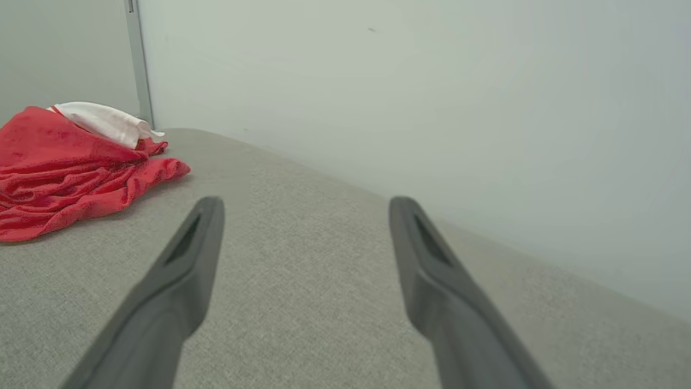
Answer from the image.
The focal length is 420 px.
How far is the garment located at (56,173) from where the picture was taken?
37.3 cm
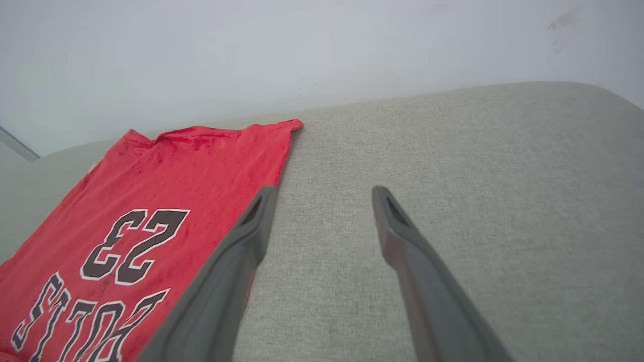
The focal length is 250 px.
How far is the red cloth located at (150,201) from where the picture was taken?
28.4 cm
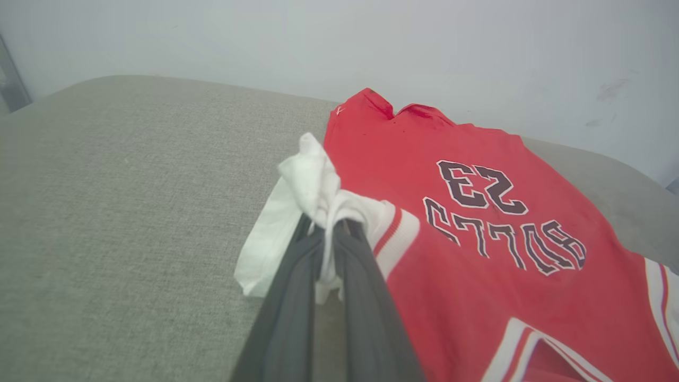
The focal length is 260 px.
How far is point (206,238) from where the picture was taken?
18.5 cm
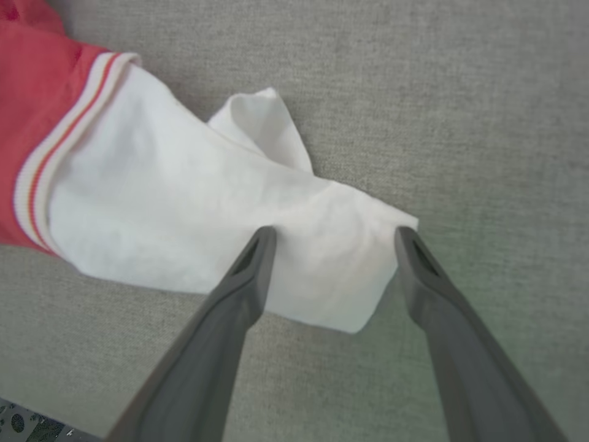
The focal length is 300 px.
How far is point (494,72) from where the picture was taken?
10.0 cm
